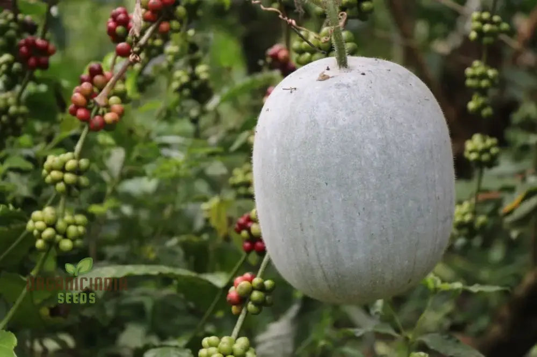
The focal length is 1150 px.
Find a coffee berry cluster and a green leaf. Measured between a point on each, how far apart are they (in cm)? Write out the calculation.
Coffee berry cluster: pixel (88, 104), depth ≈ 110.3 cm
Green leaf: pixel (183, 276), depth ≈ 113.8 cm
Offset in the image plane ≈ 19.0 cm
Depth offset = 113.8 − 110.3 = 3.5 cm
Straight-line distance = √(offset in the image plane² + depth offset²) = √(19.0² + 3.5²) = 19.3 cm
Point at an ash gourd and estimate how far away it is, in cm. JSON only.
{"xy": [353, 179], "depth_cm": 93.9}
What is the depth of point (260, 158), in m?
0.982
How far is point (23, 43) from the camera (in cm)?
121.1
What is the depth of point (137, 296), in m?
1.270
